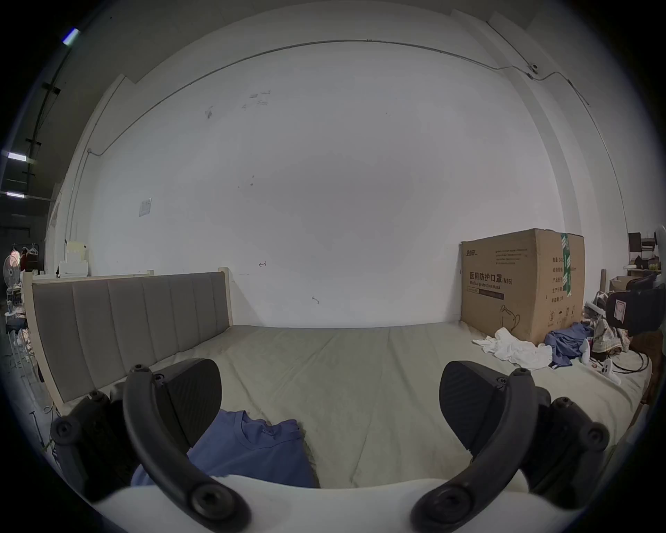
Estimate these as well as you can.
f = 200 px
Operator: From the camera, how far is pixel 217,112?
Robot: approx. 122.0 centimeters
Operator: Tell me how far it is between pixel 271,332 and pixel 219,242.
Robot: approx. 71.7 centimeters
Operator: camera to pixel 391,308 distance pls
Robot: approx. 113.2 centimeters
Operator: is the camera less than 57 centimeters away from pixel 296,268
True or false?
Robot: false
